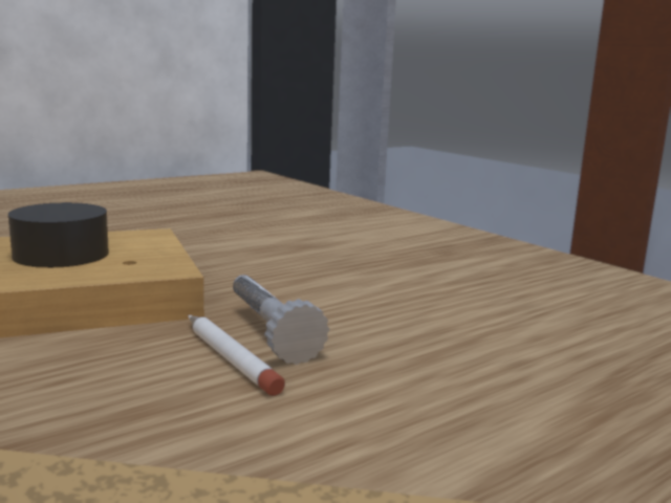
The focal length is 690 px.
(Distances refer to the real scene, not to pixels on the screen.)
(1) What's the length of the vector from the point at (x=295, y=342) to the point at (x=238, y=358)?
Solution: 2.7 cm
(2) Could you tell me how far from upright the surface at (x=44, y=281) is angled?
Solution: 90 deg
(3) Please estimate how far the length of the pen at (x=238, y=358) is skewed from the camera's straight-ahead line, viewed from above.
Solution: 35 deg
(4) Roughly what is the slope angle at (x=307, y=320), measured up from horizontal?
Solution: 90 deg
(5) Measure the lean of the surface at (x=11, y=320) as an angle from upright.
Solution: 0 deg
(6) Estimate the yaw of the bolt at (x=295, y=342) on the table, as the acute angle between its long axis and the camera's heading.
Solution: 28 deg
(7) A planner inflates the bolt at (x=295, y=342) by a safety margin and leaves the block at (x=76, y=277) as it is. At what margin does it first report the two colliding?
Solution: 1.7 cm
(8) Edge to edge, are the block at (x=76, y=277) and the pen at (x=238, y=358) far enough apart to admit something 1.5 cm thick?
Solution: no
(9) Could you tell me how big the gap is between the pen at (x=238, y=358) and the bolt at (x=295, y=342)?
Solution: 0.8 cm
